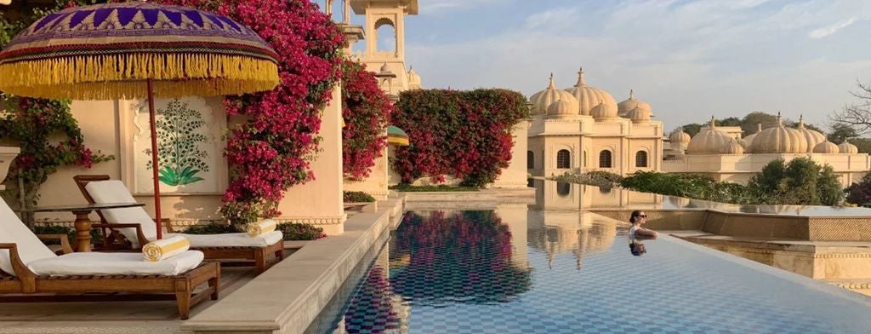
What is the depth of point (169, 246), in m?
3.547
